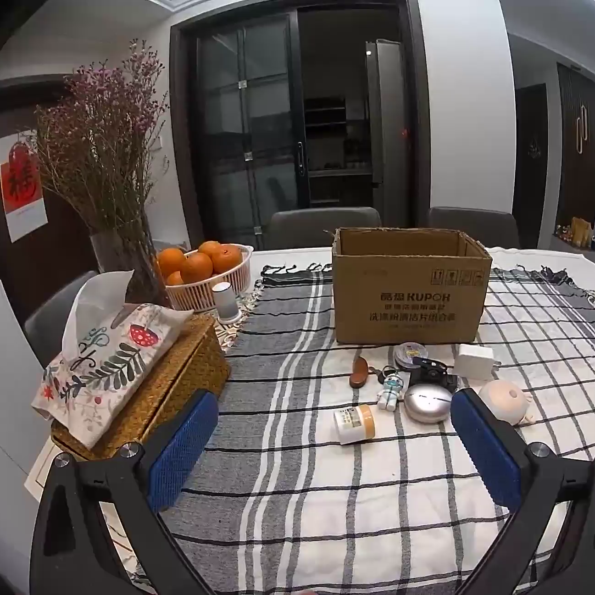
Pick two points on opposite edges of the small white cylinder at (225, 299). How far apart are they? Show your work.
Actual span ≈ 8.2 cm
Edges: (220, 282), (232, 323)
Span in pixels = √((232 - 220)² + (323 - 282)²) = 43 px
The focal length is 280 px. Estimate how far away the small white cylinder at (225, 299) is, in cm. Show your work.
Depth = focal length · actual span / span in pixels = 280 · 8.2 / 43 = 53.4 cm
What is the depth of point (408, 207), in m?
1.759
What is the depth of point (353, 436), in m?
0.281
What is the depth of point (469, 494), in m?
0.221
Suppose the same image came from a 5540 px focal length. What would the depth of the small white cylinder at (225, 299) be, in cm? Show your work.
Depth = focal length · actual span / span in pixels = 5540 · 8.2 / 43 = 1056.5 cm
